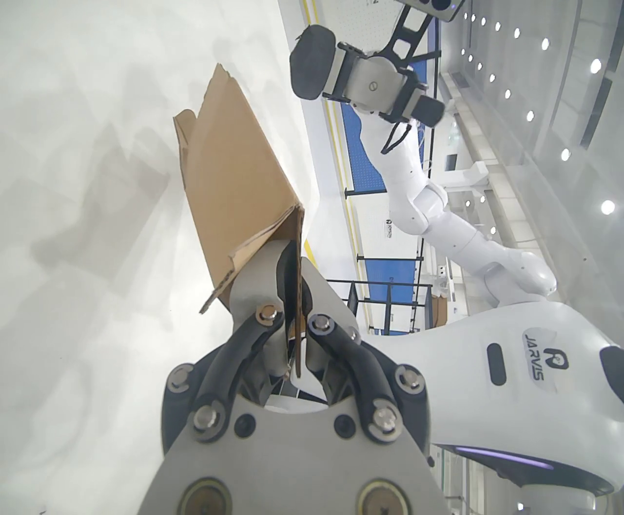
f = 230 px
| deeper object, the spot at pixel (118, 231) vs the spot at pixel (184, 416) | the spot at pixel (118, 231) |
| more distant of the spot at pixel (538, 147) / the spot at pixel (505, 158) | the spot at pixel (505, 158) |
| the spot at pixel (538, 219) depth value | 152.9in |
| far object the spot at pixel (288, 273) vs the spot at pixel (263, 107) | the spot at pixel (263, 107) |
| true distance the spot at pixel (288, 273) to the spot at pixel (118, 231) | 7.4in |
